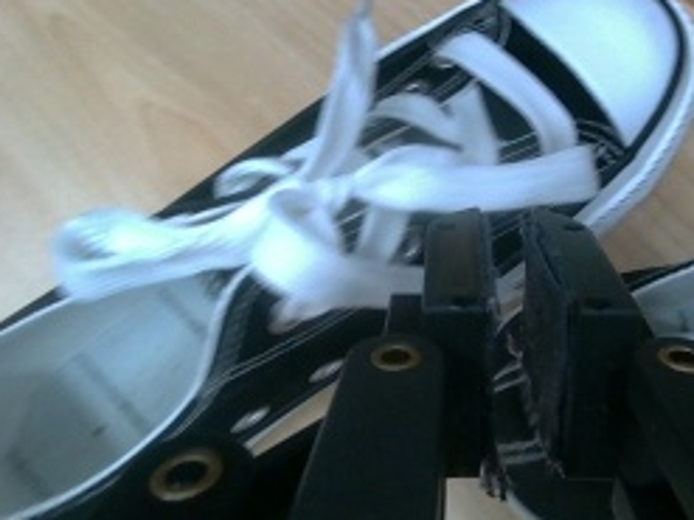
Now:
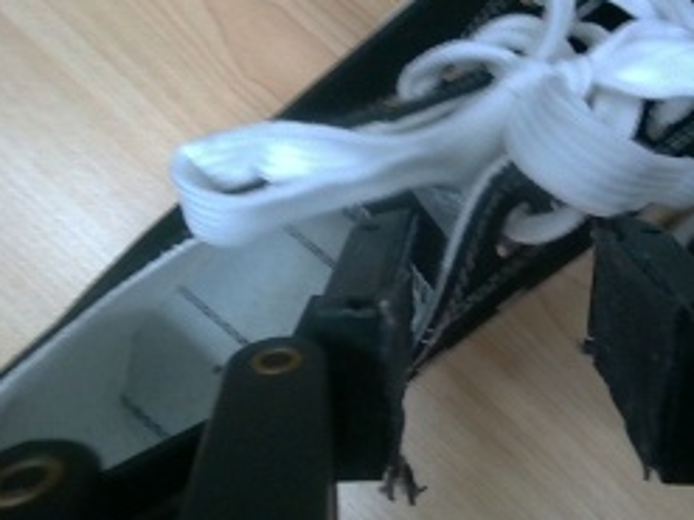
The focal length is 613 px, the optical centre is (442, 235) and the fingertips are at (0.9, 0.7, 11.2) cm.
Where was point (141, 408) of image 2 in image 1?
[26, 464]
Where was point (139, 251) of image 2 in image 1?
[20, 313]
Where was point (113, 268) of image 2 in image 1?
out of view
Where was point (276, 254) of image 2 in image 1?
[160, 327]
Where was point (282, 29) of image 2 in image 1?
[201, 143]
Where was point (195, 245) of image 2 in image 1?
[66, 305]
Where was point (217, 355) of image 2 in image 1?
[98, 419]
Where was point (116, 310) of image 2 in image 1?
[6, 366]
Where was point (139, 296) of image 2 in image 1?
[31, 357]
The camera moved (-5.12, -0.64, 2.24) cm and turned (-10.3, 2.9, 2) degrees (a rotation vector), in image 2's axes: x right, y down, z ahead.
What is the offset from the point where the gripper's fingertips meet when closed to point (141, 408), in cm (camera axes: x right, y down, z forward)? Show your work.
Match in image 1: (26, 464)
Lens distortion: small
Corrected for the turn = (26, 464) rotated by (10.3, -2.9, -2) degrees = (9, 365)
Disparity in x = 9 - 141 = -132 px
Pixels from centre = 9 - 442 = -433 px
Depth = (focal length · move right - pixels from centre · move ahead) / disparity = (613 · (-5.12) - (-433) · 2.24) / (-132) = (-3138.56 - (-969.92)) / (-132) = -2168.64 / (-132) = 16.4 cm
Right of the camera = (x - centre x) · depth / focal length = (141 - 442) · 16.4 / 613 = -8.1 cm
Down from the camera = (y - centre y) · depth / focal length = (408 - 235) · 16.4 / 613 = 4.6 cm
From the fingertips = (right, down, depth) - fingertips = (-8.1, 4.6, 16.4) - (0.9, 0.7, 11.2) = (-9.0, 3.9, 5.2) cm
Would closing now pinch that exact spot? no
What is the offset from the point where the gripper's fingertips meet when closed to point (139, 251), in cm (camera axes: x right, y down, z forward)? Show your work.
Match in image 1: (20, 313)
Lens distortion: small
Corrected for the turn = (20, 313) rotated by (10.3, -2.9, -2) degrees = (-22, 219)
Disparity in x = -22 - 139 = -161 px
Pixels from centre = -22 - 442 = -464 px
Depth = (focal length · move right - pixels from centre · move ahead) / disparity = (613 · (-5.12) - (-464) · 2.24) / (-161) = (-3138.56 - (-1039.36)) / (-161) = -2099.2 / (-161) = 13.0 cm
Right of the camera = (x - centre x) · depth / focal length = (139 - 442) · 13.0 / 613 = -6.4 cm
Down from the camera = (y - centre y) · depth / focal length = (251 - 235) · 13.0 / 613 = 0.3 cm
From the fingertips = (right, down, depth) - fingertips = (-6.4, 0.3, 13.0) - (0.9, 0.7, 11.2) = (-7.3, -0.4, 1.8) cm
Would closing now pinch that exact spot? no
